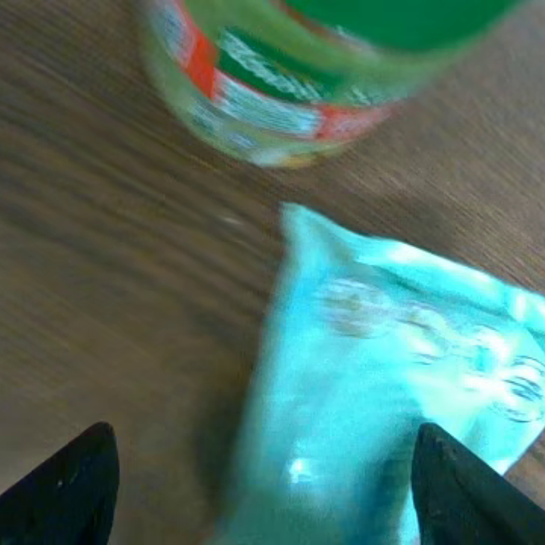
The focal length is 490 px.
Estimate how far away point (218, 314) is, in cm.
12.7
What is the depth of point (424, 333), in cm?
11.8
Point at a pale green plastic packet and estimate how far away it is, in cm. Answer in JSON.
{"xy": [411, 342], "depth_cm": 11.8}
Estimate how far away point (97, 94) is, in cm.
12.7
